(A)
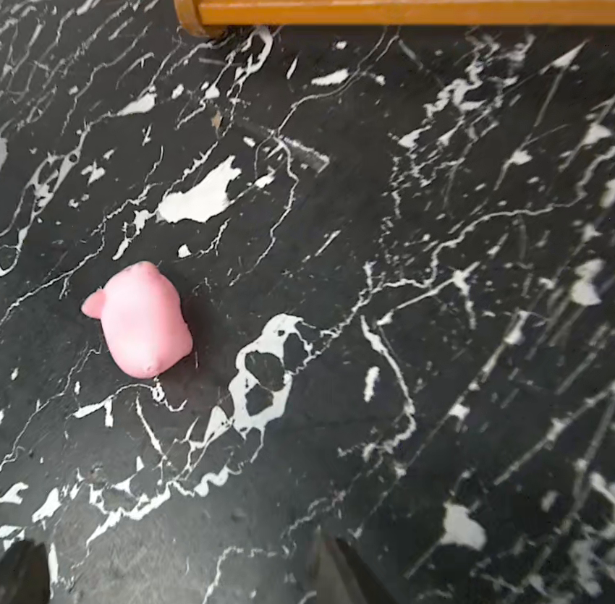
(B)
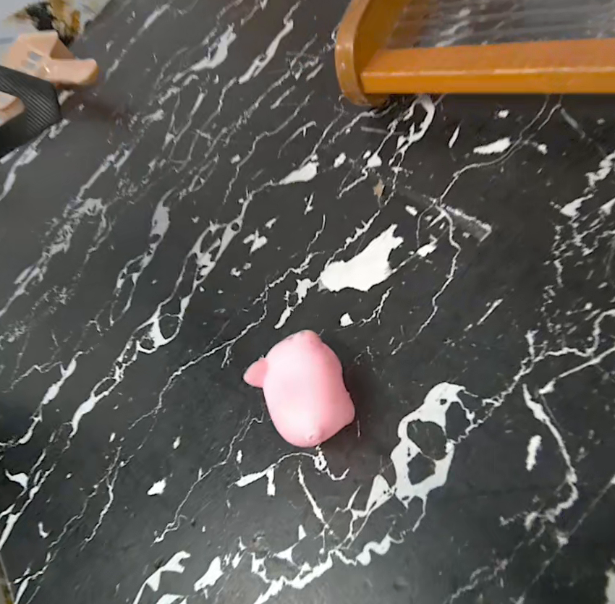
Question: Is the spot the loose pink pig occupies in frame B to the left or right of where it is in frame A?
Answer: Right.

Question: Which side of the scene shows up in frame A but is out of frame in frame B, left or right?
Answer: Right.

